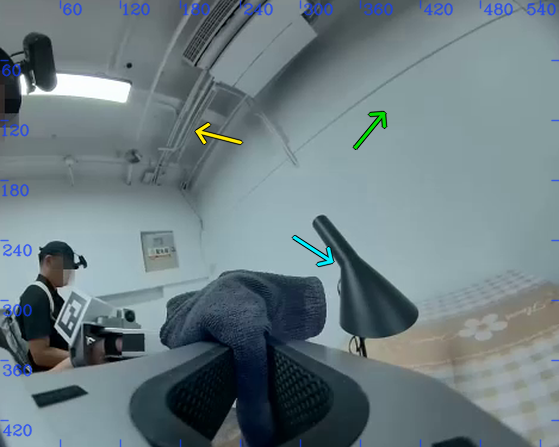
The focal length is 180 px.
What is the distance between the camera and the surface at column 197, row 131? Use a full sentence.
In this image, the depth of the surface at column 197, row 131 is roughly 2.14 meters.
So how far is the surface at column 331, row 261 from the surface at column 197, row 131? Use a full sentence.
The surface at column 197, row 131 lies at a distance from the surface at column 331, row 261 of about 2.25 meters.
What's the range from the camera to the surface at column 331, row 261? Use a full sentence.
The distance between the lens and the surface at column 331, row 261 is 1.39 meters.
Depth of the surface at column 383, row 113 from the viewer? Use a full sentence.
The estimated depth of the surface at column 383, row 113 from the camera is 1.14 meters.
